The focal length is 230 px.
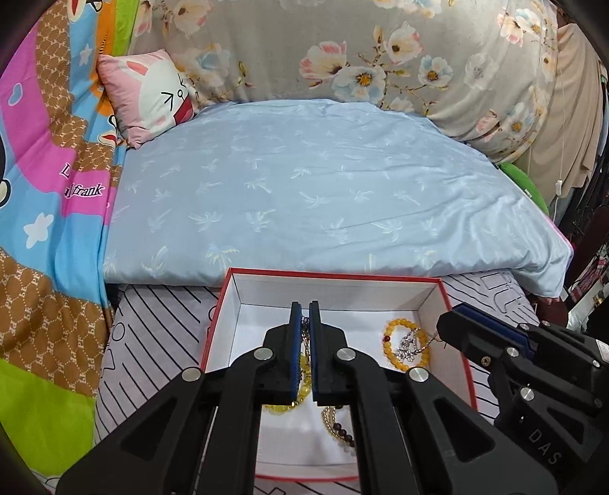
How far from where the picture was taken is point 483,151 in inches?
32.65

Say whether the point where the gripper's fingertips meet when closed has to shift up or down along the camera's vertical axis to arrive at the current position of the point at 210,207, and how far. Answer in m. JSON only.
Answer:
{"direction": "up", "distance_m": 0.094}

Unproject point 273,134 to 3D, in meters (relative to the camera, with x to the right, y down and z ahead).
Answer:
(-0.084, -0.298, 0.568)

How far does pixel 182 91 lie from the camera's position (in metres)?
0.614

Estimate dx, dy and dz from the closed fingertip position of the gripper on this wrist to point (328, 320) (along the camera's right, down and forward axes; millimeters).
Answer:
(27, 49, 126)

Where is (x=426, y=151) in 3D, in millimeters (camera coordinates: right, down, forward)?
(393, -309, 635)

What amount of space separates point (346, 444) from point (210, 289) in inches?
9.17

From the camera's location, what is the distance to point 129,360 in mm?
187

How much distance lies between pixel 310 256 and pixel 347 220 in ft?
0.303

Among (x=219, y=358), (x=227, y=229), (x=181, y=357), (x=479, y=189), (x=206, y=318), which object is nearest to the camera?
(x=219, y=358)

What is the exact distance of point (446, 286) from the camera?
295 mm

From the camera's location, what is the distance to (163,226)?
0.291 meters

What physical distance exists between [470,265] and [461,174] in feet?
1.311

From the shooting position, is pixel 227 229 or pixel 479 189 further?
pixel 479 189

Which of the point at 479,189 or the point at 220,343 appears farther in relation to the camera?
the point at 479,189

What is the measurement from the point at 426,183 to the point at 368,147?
0.194 meters

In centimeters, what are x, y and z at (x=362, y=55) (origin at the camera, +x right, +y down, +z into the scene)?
(22.1, -73.1, 65.2)

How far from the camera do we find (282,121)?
66.1cm

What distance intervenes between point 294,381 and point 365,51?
1.000 meters

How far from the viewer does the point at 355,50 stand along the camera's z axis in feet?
2.081

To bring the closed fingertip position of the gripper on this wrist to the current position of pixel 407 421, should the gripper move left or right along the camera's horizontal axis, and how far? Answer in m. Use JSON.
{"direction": "right", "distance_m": 0.033}

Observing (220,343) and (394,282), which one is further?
(394,282)

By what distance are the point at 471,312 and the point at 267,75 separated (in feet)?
3.130

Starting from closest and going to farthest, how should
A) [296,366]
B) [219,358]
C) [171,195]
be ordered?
[296,366] → [219,358] → [171,195]

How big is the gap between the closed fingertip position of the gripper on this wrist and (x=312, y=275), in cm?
9.6

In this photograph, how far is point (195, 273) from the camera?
0.824 feet

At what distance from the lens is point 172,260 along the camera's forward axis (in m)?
0.254
